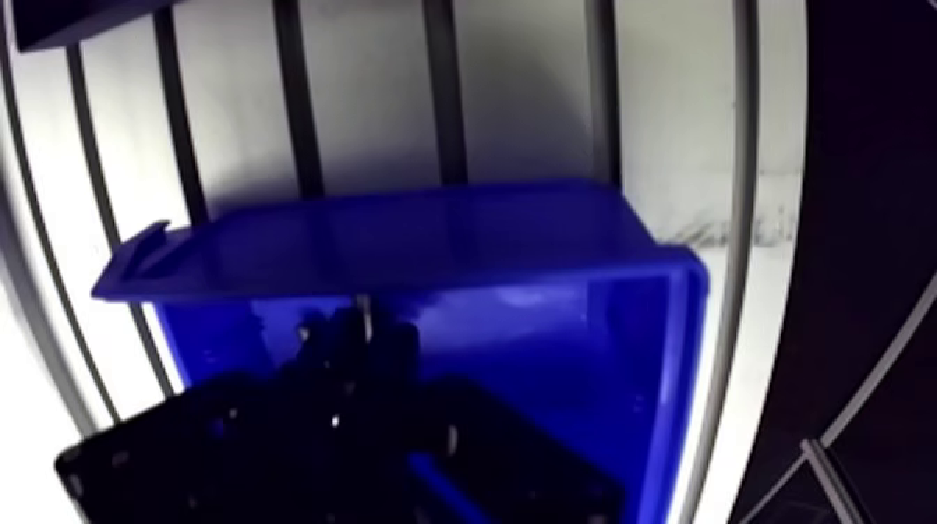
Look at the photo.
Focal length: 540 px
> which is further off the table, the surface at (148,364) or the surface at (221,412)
the surface at (221,412)
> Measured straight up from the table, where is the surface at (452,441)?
7.6 cm
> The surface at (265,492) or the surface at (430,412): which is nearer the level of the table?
the surface at (430,412)
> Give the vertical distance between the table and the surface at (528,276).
7.2 cm
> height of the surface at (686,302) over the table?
7.3 cm
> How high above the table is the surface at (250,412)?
8.8 cm
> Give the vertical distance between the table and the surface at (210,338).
2.2 cm
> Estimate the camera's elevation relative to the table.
17.0 cm
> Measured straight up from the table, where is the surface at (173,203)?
0.0 cm
